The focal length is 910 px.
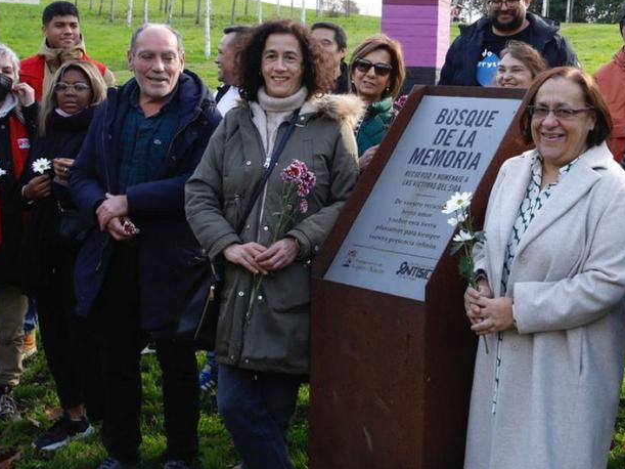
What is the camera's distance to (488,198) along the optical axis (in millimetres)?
3456

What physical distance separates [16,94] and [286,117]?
2533 mm

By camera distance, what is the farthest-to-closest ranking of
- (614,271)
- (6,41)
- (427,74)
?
(6,41) → (427,74) → (614,271)

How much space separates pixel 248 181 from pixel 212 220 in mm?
227

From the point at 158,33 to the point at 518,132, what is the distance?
6.70ft

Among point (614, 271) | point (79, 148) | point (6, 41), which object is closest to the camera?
point (614, 271)

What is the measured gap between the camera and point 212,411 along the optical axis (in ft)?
19.7

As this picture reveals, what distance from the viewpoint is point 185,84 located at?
4799mm

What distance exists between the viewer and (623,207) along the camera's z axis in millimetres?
3000

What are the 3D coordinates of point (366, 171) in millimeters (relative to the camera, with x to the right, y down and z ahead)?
(232, -267, 3887)

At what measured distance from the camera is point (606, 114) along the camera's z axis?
3.13 meters

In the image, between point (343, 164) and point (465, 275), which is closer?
point (465, 275)

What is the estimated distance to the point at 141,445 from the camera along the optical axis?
17.7ft

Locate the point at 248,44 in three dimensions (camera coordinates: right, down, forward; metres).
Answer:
(-0.28, -0.84, 4.14)

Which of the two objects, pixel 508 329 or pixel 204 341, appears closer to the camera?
pixel 508 329

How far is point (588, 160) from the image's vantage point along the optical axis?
3.11 m

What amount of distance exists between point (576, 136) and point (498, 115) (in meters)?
0.55

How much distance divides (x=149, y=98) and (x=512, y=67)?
72.6 inches

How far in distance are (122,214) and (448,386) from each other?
197 cm

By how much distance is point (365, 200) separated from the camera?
390 centimetres

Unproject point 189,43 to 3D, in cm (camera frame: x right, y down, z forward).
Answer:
(-483, -761, 3754)

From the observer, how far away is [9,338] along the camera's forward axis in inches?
243

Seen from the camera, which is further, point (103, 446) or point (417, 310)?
point (103, 446)
